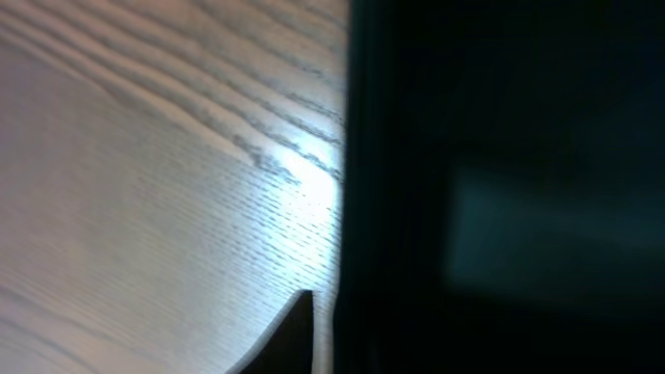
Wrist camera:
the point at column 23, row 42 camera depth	6.2 inches.
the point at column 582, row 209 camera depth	4.8 inches.
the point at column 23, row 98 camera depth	6.7 inches.
